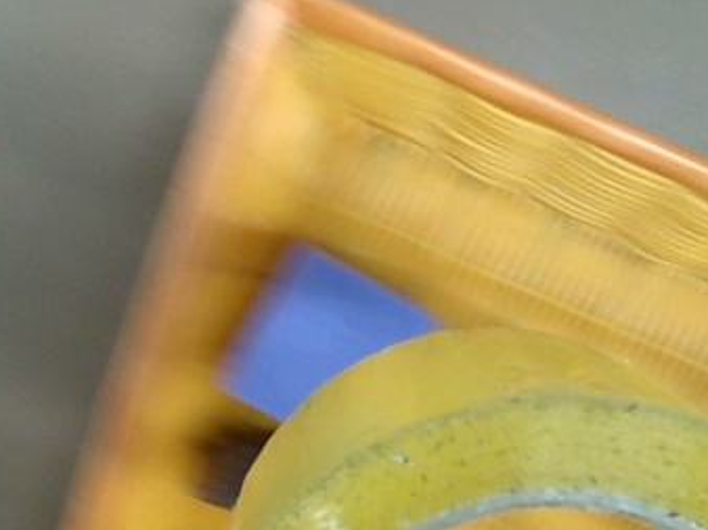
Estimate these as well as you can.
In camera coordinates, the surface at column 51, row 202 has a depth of 14.0 inches.
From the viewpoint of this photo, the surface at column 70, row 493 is 14.8 inches away.
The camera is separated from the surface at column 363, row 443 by 4.6 inches.
